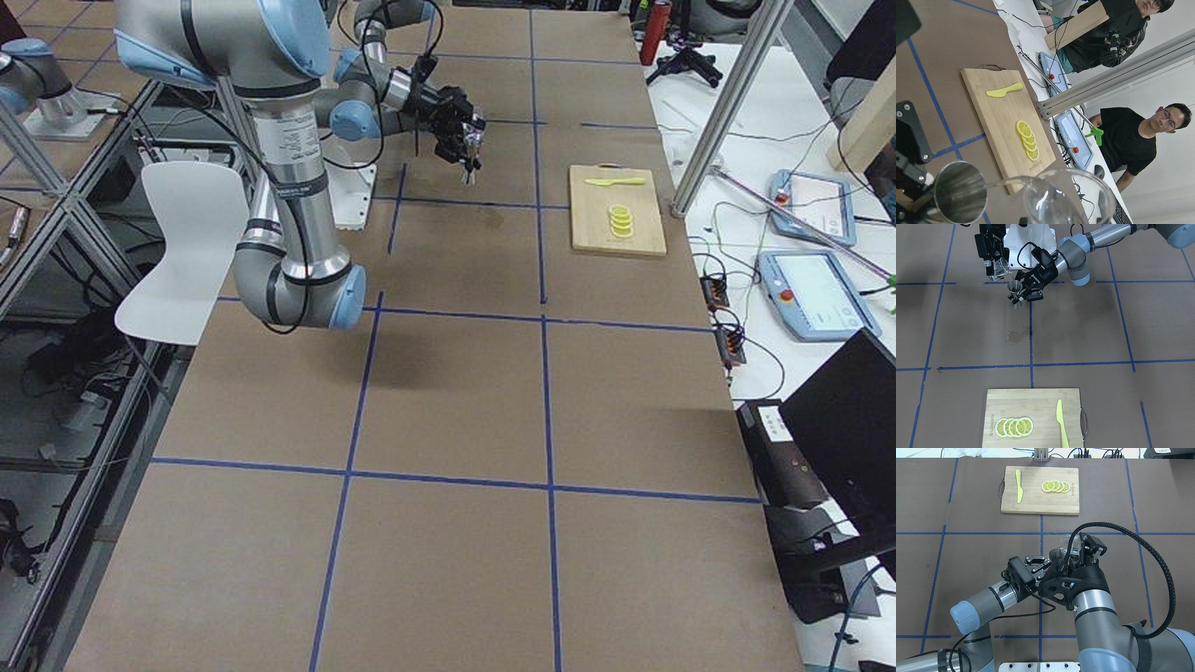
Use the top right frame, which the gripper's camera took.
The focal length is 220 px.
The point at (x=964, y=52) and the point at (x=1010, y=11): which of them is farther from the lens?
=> The farther one is the point at (x=1010, y=11).
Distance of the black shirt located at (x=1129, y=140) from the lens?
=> Somewhere near 163.7 centimeters.
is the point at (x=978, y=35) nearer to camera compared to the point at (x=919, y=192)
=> No.
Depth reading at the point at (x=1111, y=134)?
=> It's 169.7 centimeters away.
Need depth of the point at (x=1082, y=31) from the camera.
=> 131.2 centimeters, roughly.
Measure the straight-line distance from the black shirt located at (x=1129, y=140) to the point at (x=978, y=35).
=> Just about 136.5 centimeters.
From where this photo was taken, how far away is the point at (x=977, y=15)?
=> Looks like 69.6 centimeters.
